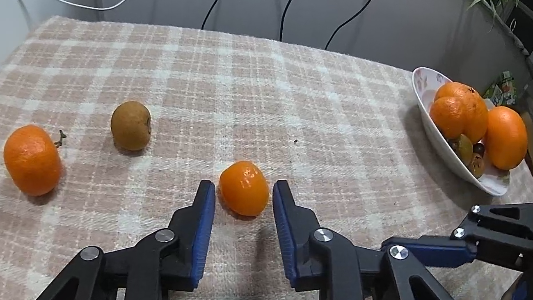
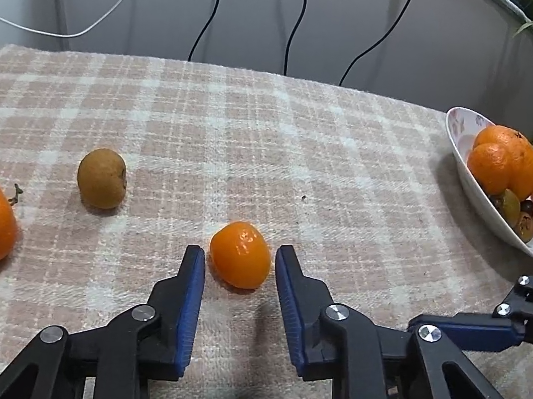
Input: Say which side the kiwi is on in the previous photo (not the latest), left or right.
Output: Left.
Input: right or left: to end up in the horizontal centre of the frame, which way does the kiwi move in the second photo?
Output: Right.
